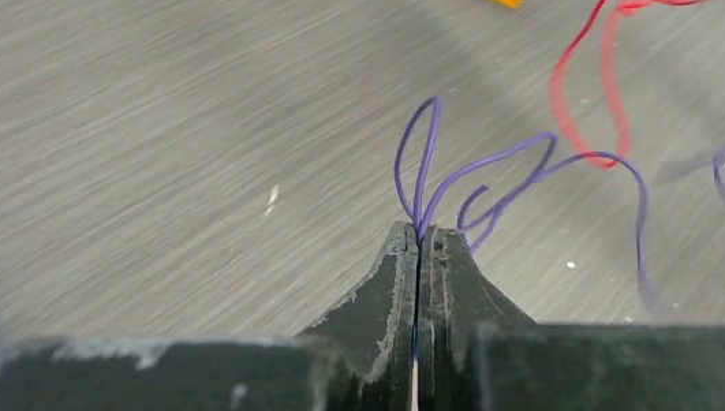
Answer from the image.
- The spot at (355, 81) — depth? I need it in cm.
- 50.5 cm
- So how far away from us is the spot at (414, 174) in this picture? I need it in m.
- 0.479 m
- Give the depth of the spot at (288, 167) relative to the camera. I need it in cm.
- 46.1 cm
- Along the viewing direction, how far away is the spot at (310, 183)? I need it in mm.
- 458 mm
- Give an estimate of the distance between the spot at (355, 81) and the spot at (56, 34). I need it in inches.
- 9.1 in
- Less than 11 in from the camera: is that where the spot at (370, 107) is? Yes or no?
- No
